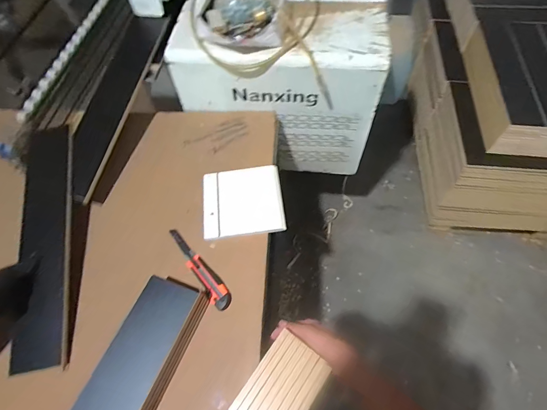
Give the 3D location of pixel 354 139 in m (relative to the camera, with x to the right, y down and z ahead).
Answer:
(0.272, -0.219, 1.058)

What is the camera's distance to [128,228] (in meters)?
0.894

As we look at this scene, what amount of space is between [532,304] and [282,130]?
1468 mm

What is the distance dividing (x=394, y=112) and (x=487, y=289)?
103.0cm

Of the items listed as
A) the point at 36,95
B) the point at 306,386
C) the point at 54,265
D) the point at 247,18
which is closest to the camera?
the point at 306,386

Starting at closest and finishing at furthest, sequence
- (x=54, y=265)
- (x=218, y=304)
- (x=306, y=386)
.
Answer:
1. (x=306, y=386)
2. (x=218, y=304)
3. (x=54, y=265)

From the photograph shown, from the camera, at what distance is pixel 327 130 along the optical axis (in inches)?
40.62

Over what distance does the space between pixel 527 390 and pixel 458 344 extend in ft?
0.945

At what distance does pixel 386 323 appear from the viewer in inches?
55.57

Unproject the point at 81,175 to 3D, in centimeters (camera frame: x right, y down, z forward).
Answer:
(-50.3, -7.6, 82.7)

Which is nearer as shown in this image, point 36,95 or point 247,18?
point 247,18

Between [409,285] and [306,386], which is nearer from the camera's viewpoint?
[306,386]

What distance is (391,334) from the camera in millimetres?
1384

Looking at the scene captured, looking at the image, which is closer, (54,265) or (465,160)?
(54,265)

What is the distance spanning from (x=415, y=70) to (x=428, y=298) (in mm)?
1273

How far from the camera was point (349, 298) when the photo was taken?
4.959ft

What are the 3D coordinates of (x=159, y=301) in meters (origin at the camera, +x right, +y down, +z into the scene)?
(-0.246, 0.209, 0.683)

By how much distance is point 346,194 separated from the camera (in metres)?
1.812

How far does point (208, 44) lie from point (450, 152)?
1.053 meters

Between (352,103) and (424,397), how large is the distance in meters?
1.270

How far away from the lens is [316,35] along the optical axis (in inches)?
33.01

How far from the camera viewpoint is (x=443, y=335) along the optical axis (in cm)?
139.5

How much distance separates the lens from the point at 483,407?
1252 mm
